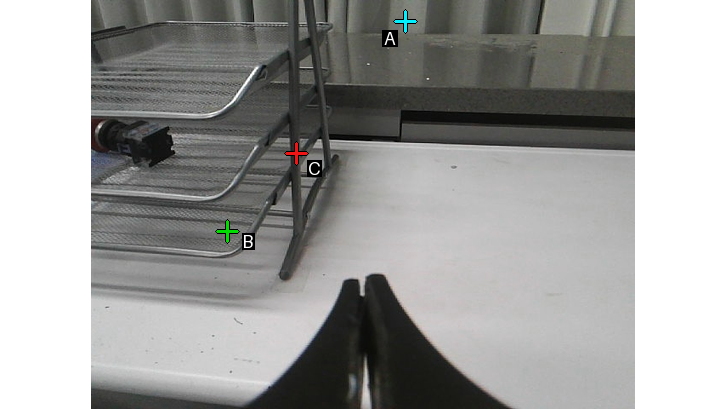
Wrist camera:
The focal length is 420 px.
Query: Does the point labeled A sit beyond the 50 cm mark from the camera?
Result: yes
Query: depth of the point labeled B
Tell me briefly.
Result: About 46 cm from the camera.
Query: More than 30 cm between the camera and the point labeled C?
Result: yes
